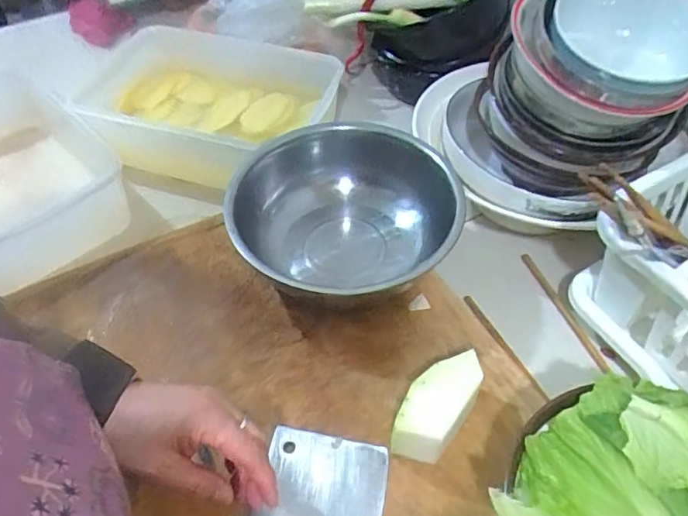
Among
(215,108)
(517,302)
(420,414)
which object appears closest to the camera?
(420,414)

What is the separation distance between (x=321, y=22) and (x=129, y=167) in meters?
0.400

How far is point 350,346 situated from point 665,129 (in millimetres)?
372

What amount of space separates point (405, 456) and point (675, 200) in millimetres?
356

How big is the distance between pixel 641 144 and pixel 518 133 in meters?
0.119

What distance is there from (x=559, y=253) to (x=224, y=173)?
41.5 cm

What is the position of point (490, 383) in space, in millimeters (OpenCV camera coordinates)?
(134, 115, 533)

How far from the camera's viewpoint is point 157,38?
3.098ft

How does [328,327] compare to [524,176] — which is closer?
[328,327]

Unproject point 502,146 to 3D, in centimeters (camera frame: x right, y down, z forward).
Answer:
(18.2, -12.9, 67.3)

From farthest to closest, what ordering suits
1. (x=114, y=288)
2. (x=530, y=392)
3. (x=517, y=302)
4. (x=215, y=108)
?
(x=215, y=108) → (x=517, y=302) → (x=114, y=288) → (x=530, y=392)

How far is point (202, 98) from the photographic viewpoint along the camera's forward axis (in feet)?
2.912

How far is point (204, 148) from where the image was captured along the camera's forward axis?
0.680 m

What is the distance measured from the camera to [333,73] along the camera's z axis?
2.736 feet

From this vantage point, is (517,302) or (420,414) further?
(517,302)

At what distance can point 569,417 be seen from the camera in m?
0.407

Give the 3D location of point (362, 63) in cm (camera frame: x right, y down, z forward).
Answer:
(2.9, -30.8, 91.3)

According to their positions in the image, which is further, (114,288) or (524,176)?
(524,176)

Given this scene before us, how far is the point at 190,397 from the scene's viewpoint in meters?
0.376

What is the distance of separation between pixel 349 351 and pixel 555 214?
267 millimetres

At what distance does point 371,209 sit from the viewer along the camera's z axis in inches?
26.31

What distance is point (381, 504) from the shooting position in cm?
45.9

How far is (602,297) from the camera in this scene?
1.922 feet
